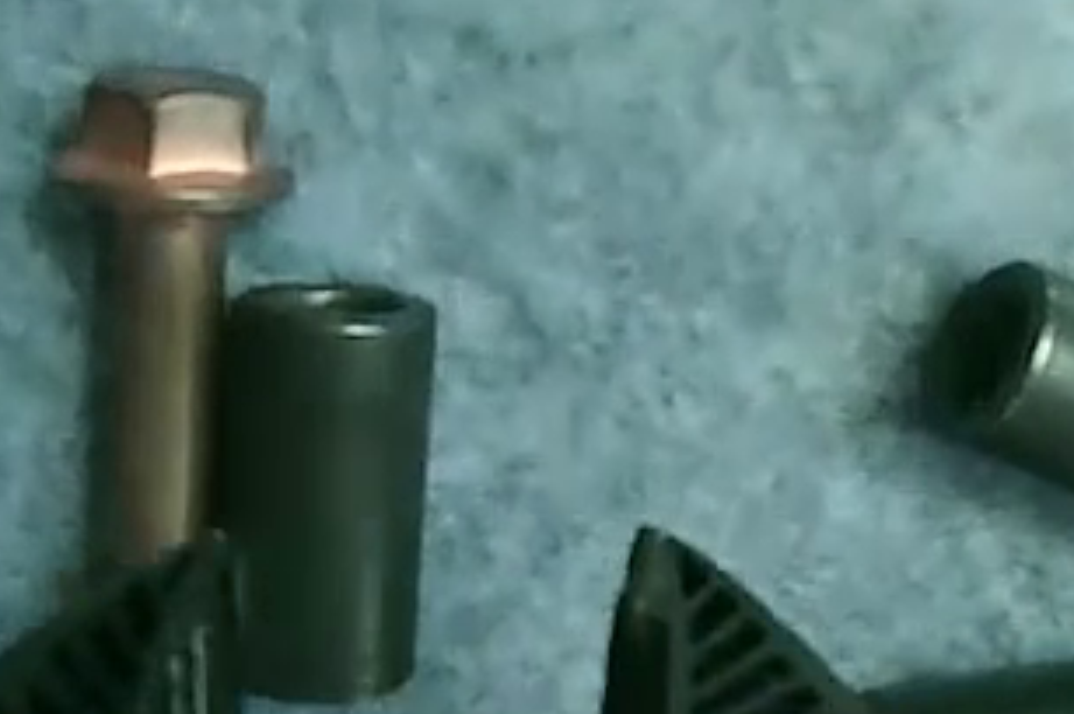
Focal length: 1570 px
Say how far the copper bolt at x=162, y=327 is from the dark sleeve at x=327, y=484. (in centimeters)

2.0

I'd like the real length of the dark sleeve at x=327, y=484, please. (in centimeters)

3.7

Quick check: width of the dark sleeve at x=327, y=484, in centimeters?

1.9

